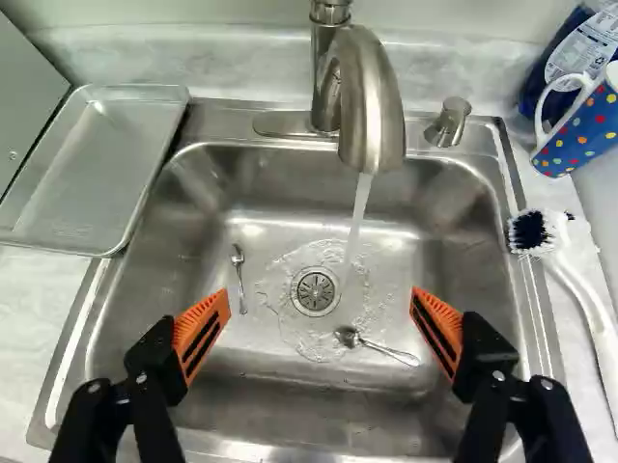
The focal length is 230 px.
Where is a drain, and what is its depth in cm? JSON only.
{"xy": [316, 290], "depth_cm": 51.7}
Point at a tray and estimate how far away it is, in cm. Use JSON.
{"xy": [82, 183], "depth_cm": 36.7}
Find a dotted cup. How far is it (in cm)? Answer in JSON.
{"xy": [579, 131], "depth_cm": 29.4}
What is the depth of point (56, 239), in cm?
33.6
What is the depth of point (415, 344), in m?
0.459
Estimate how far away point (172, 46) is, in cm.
37.5
